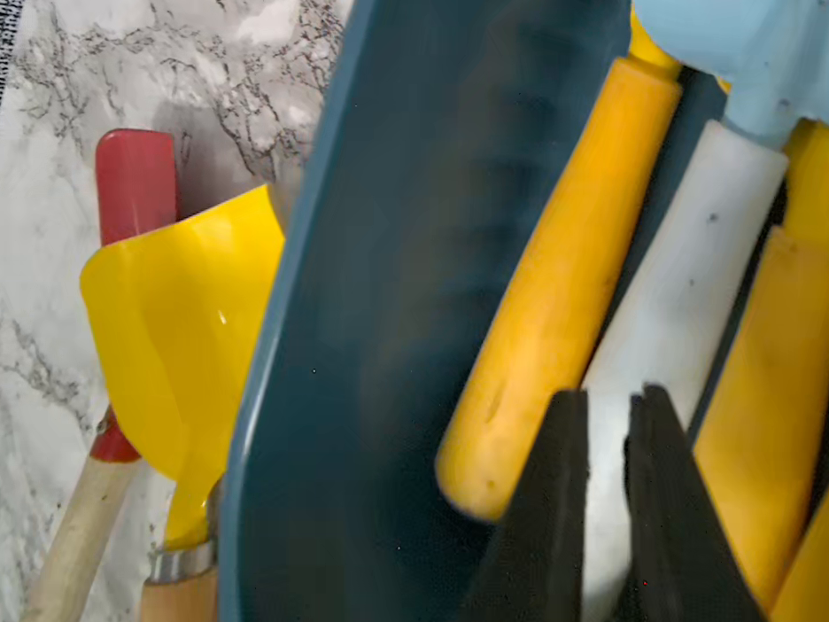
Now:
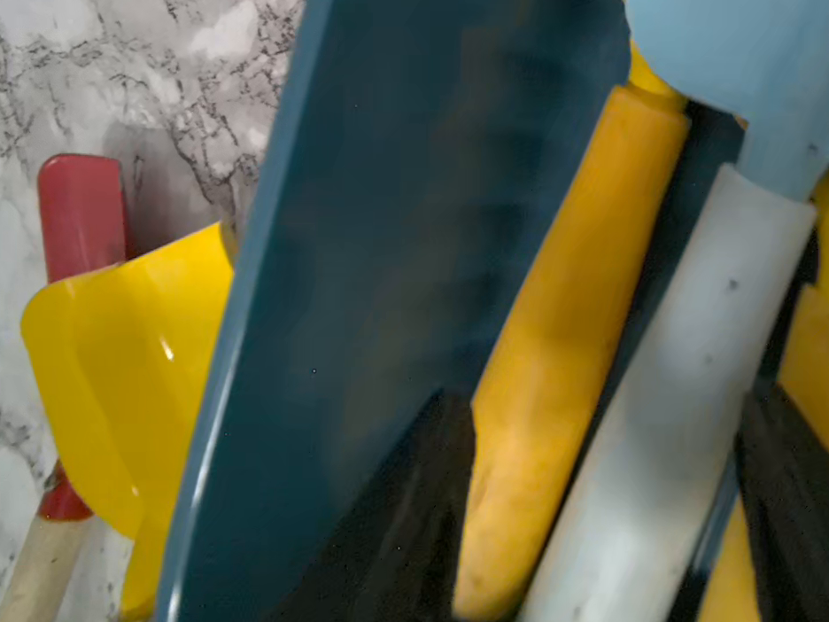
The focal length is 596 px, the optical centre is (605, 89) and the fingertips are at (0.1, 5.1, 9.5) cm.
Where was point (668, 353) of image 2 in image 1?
[658, 278]
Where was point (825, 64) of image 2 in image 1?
[797, 32]
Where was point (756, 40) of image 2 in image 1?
[740, 12]
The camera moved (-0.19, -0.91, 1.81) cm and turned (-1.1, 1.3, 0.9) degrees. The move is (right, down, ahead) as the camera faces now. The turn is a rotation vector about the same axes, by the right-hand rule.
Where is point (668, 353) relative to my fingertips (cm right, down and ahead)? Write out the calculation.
Same point in image 1: (658, 278)
Lens distortion: small
With the camera's turn undone = (658, 278) rotated by (1.1, -1.3, -0.9) degrees = (647, 264)
Parallax in y = 264 - 353 = -89 px
Pixels from centre = 264 - 89 = 175 px
Depth = (focal length · move down - pixels from centre · move ahead) / parallax = (596 · (-0.91) - 175 · 1.81) / (-89) = (-542.36 - 316.75) / (-89) = -859.11 / (-89) = 9.7 cm
Right of the camera ≈ 1.0 cm
Down from the camera ≈ 4.0 cm
Offset = (right, down, depth) - fingertips = (1.0, 4.0, 9.7) - (0.1, 5.1, 9.5) = (0.9, -1.1, 0.2) cm
Would the fingertips close on that exact spot? maybe
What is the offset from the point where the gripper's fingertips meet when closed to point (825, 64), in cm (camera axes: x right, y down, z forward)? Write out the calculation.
Same point in image 1: (797, 32)
Lens distortion: small
With the camera's turn undone = (797, 32) rotated by (1.1, -1.3, -0.9) degrees = (782, 18)
Parallax in y = 18 - 64 = -46 px
Pixels from centre = 18 - 89 = -71 px
Depth = (focal length · move down - pixels from centre · move ahead) / parallax = (596 · (-0.91) - (-71) · 1.81) / (-46) = (-542.36 - (-128.51)) / (-46) = -413.85 / (-46) = 9.0 cm
Right of the camera = (x - centre x) · depth / focal length = (825 - 605) · 9.0 / 596 = 3.3 cm
Down from the camera = (y - centre y) · depth / focal length = (64 - 89) · 9.0 / 596 = -0.4 cm
Offset = (right, down, depth) - fingertips = (3.3, -0.4, 9.0) - (0.1, 5.1, 9.5) = (3.2, -5.5, -0.5) cm
Would the fingertips close on that exact spot? no
